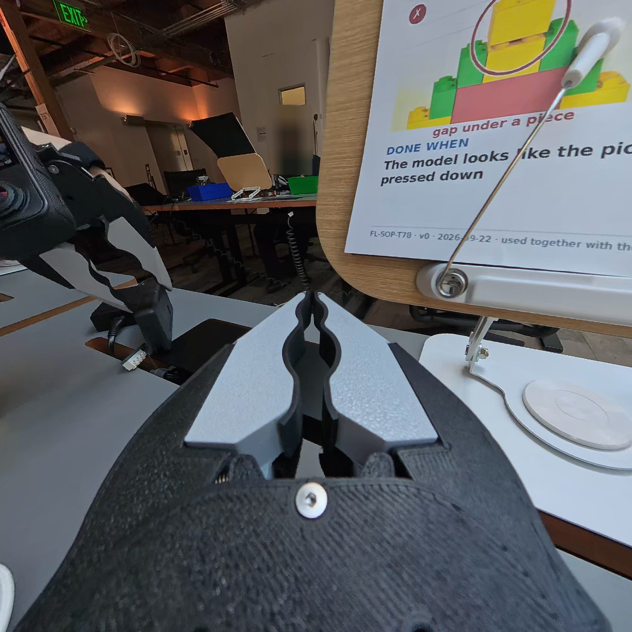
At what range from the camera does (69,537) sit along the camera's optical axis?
0.533 feet

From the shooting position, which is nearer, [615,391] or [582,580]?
[582,580]

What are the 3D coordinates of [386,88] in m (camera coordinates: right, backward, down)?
(0.033, -0.122, -0.105)

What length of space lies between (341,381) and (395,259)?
0.254ft

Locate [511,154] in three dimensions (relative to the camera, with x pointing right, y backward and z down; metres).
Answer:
(0.075, -0.102, -0.062)

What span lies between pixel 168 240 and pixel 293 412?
5010 mm

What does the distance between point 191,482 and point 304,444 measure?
16.1 cm

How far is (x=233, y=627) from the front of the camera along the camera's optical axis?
0.037 m

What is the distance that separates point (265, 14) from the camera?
11.927ft

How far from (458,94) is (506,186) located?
4.5cm

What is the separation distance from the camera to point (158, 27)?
14.372 feet

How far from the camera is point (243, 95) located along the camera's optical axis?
4.317 metres

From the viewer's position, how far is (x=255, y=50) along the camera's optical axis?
3.910m

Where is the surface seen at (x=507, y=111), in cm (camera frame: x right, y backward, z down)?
(7.4, -10.2, -7.9)

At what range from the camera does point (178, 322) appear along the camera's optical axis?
0.393 metres

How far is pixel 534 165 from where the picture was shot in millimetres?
99

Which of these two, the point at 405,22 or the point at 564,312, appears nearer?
the point at 564,312

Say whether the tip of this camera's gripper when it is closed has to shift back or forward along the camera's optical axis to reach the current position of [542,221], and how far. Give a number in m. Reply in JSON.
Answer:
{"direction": "back", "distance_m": 0.056}

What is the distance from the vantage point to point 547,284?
0.090 metres

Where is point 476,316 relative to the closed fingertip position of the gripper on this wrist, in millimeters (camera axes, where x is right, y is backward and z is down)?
(598, -834, 16)

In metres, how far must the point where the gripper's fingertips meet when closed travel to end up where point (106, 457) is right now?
0.212

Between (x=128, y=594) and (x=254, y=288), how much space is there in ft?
8.075

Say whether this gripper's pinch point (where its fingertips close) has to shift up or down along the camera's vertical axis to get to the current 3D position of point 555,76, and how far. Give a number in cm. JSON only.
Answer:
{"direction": "up", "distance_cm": 7.3}

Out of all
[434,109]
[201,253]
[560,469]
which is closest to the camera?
[434,109]

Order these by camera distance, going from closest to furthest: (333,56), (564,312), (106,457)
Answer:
(564,312)
(333,56)
(106,457)

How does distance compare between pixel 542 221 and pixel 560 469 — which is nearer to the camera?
pixel 542 221

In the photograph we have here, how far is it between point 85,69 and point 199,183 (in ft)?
16.987
